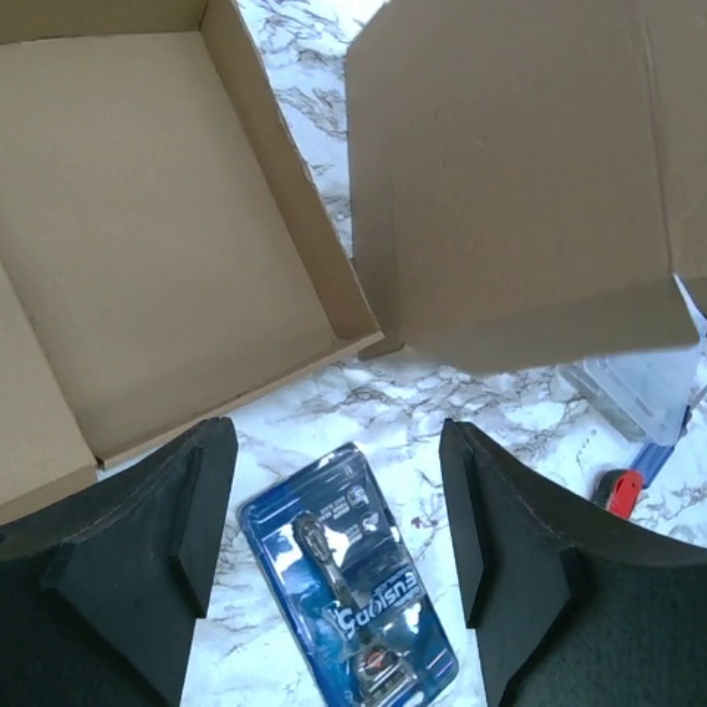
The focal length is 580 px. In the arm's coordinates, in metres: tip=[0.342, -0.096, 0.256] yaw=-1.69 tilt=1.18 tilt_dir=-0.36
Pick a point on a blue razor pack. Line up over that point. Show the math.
Blue razor pack: pixel (330, 551)
Where the gripper would land: (151, 473)
Offset right in the picture ~ 0.123 m
Offset up in the picture ~ -0.050 m
Picture right, in the arm's axes = (cos(yaw), sin(yaw)) = (cos(-1.69), sin(-1.69)) = (-0.119, -0.993)
Picture up, in the arm's axes = (-sin(yaw), cos(yaw)) = (0.993, -0.119)
Move = offset right * picture right + offset up * picture up = 0.123 * (-0.119, -0.993) + (-0.050) * (0.993, -0.119) = (-0.064, -0.116) m
Target = tip + move = (0.342, -0.096) + (-0.064, -0.116) = (0.278, -0.212) m
Distance to move = sqrt((-0.064)**2 + (-0.116)**2) = 0.132 m
Lined up to begin with (within 0.02 m)? 0.132 >= 0.02, so no
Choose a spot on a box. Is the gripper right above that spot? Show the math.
Box: pixel (556, 153)
Where the gripper would land: (151, 473)
Offset right in the picture ~ 0.141 m
Offset up in the picture ~ 0.150 m
Picture right, in the arm's axes = (cos(yaw), sin(yaw)) = (cos(-1.69), sin(-1.69)) = (-0.119, -0.993)
Picture up, in the arm's axes = (-sin(yaw), cos(yaw)) = (0.993, -0.119)
Move = offset right * picture right + offset up * picture up = 0.141 * (-0.119, -0.993) + 0.150 * (0.993, -0.119) = (0.132, -0.158) m
Target = tip + move = (0.342, -0.096) + (0.132, -0.158) = (0.474, -0.254) m
Distance to move = sqrt(0.132**2 + (-0.158)**2) = 0.206 m
Lined up (within 0.02 m)? 0.206 >= 0.02, so no
